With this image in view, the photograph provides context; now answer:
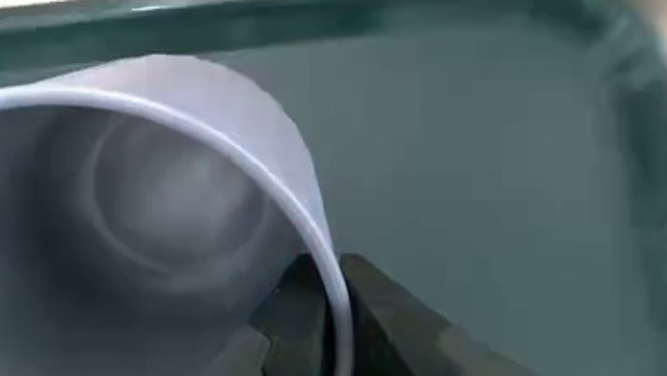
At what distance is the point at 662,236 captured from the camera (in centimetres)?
24.1

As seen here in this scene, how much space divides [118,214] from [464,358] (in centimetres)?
12.1

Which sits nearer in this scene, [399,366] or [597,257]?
[399,366]

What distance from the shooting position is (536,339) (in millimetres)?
236

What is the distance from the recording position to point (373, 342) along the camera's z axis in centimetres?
7.7

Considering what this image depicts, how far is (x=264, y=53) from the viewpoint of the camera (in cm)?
24.4

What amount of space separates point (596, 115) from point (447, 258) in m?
0.089

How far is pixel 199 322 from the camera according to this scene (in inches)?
5.96

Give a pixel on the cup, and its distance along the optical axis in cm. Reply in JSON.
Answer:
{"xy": [77, 248], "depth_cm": 14.9}

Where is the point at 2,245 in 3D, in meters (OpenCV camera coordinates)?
(-0.079, 0.014, 0.125)

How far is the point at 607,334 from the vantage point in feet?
0.776

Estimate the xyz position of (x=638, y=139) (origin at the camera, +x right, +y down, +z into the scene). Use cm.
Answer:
(12.9, -2.1, 24.5)

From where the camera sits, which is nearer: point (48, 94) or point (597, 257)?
point (48, 94)

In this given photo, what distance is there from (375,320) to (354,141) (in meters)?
0.169

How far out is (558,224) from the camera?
0.787ft

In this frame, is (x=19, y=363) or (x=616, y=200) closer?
(x=19, y=363)

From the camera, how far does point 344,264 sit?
0.102 m

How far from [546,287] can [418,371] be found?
192mm

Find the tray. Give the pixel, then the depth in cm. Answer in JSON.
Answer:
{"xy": [507, 164], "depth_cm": 24.2}
